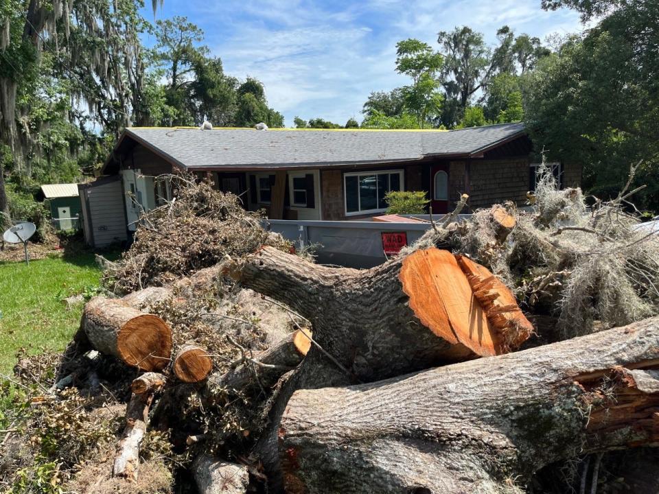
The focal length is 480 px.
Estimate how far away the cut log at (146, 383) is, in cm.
410.5
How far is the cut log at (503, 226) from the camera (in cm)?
475.4
